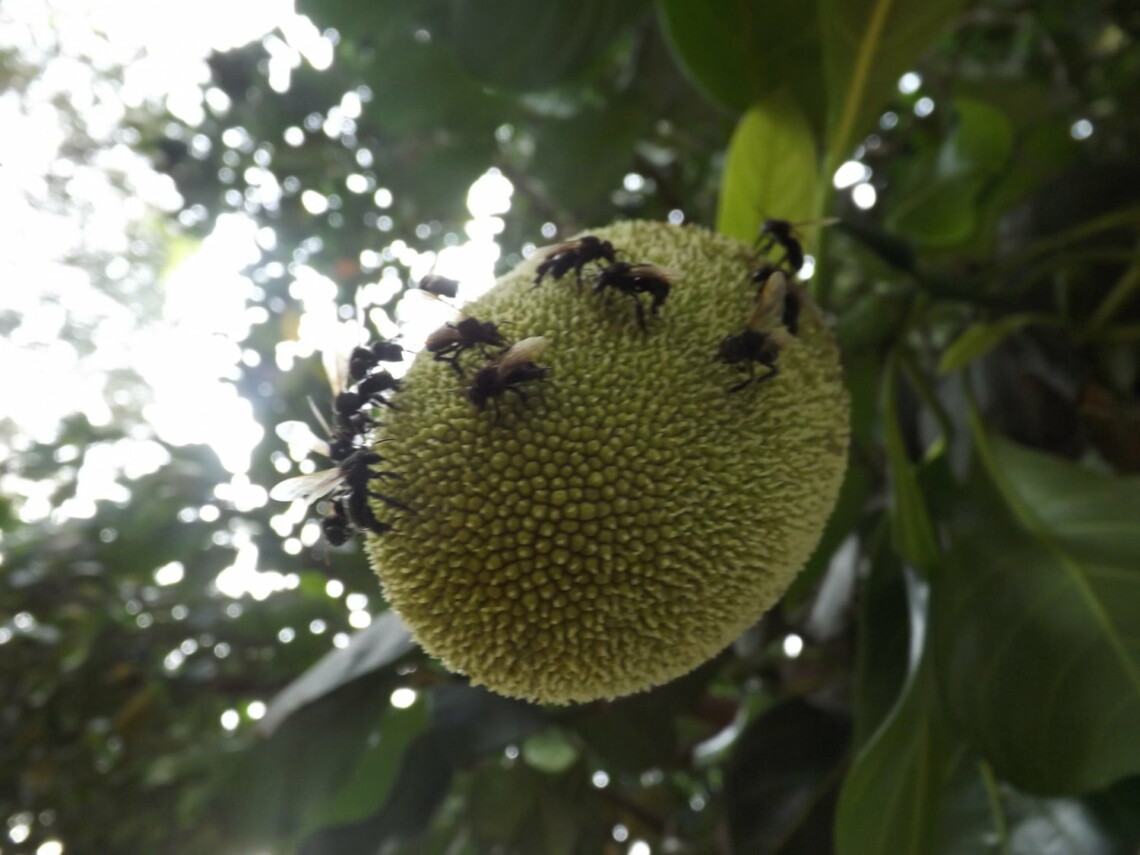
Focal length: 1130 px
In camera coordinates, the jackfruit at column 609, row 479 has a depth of 3 inches.
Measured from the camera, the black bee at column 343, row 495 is 3 inches away.
